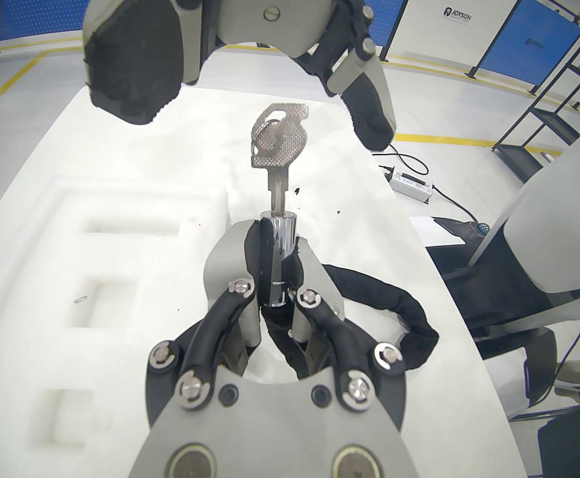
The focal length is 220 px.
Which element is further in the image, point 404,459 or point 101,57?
point 101,57

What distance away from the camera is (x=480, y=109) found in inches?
89.93

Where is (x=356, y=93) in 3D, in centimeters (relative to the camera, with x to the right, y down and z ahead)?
(4.3, -8.1, 11.4)

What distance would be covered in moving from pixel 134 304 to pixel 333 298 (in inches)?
7.37

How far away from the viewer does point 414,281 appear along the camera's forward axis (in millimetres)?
291

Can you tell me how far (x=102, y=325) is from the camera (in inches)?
7.36

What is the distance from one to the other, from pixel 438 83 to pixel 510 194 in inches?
74.22

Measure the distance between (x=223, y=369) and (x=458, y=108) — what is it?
3249 millimetres

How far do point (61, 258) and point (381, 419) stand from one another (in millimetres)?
284

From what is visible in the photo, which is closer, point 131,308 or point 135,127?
point 131,308

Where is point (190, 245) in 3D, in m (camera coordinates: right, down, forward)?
(-0.093, 0.002, 0.231)

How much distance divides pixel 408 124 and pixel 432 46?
2047 mm

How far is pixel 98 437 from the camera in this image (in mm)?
136

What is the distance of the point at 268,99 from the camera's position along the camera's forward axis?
49.7 centimetres

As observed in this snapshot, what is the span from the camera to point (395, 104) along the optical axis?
6.483 feet

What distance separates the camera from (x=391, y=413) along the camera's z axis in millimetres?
55

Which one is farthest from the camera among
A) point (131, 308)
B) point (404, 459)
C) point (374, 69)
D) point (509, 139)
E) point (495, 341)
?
point (509, 139)

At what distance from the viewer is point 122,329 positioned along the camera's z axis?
0.178 m

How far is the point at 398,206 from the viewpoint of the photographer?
370 mm

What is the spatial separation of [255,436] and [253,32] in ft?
0.554

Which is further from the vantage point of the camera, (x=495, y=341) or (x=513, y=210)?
(x=495, y=341)

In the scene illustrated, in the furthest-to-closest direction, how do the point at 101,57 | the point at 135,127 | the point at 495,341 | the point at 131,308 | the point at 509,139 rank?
1. the point at 509,139
2. the point at 495,341
3. the point at 135,127
4. the point at 131,308
5. the point at 101,57

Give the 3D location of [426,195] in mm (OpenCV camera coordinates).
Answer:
(871, -280, 1238)
